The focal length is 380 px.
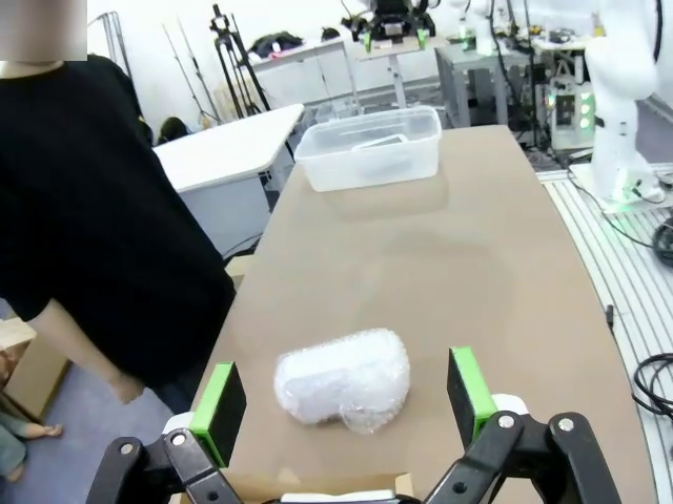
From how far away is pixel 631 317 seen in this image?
1.826ft

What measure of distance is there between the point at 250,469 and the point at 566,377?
1.337ft

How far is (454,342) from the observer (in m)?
0.490

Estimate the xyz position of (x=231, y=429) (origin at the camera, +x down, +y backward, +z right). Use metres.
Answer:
(0.063, -0.126, -0.039)

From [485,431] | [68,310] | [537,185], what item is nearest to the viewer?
[485,431]

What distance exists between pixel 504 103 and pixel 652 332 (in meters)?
2.184

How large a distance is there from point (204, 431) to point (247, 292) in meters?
0.583

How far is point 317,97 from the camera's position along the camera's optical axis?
164.83 inches

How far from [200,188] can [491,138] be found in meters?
0.881

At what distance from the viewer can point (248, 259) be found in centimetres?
195.8

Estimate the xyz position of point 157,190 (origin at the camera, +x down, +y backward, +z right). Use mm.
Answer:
(-124, -637, -332)

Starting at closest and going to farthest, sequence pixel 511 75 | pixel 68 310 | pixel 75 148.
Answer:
pixel 75 148
pixel 68 310
pixel 511 75

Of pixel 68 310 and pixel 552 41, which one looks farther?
pixel 552 41

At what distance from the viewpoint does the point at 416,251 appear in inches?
25.54

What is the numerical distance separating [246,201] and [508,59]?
80.99 inches

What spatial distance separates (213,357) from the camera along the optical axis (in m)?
0.573

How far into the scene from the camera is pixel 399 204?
0.768 m

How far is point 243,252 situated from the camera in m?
2.475

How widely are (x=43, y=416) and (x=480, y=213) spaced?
2534 mm

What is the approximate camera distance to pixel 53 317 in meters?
0.499

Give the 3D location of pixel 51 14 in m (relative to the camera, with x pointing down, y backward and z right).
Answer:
(-0.364, -0.361, -0.429)

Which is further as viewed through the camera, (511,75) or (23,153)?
(511,75)

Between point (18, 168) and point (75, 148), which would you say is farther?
point (75, 148)
